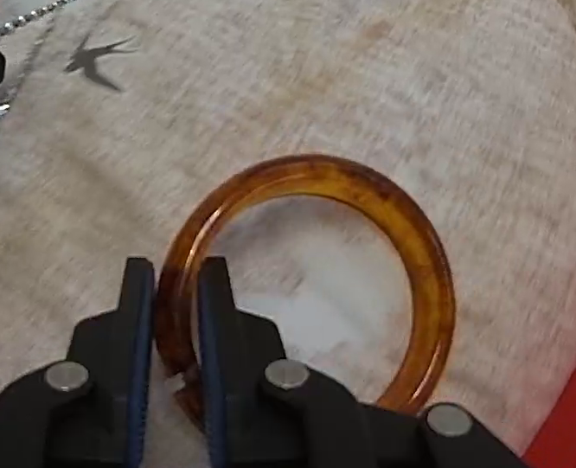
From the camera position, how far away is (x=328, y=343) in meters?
0.14

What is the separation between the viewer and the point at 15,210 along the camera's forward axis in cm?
15.0

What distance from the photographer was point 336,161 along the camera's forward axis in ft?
0.44

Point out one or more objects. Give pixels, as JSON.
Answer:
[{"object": "smooth amber bangle", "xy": [400, 227]}]

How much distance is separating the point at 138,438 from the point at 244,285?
70 millimetres

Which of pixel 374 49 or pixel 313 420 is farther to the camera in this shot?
pixel 374 49

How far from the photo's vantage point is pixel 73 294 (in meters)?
0.14

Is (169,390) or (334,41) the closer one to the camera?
(169,390)

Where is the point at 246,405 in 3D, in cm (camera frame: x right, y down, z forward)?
(-0.6, 2.7, 8.2)

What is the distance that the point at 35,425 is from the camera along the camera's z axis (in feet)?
0.22

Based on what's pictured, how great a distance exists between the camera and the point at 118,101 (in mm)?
157

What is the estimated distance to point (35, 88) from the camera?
6.30 inches

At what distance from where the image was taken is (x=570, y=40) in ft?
0.53

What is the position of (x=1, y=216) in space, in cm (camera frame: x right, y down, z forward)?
(-8.9, -0.3, 14.9)

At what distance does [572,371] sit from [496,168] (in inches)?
2.52

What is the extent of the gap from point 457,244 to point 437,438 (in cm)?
7.8

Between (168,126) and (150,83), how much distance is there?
0.02 meters

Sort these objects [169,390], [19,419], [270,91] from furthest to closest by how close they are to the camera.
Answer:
[270,91], [169,390], [19,419]
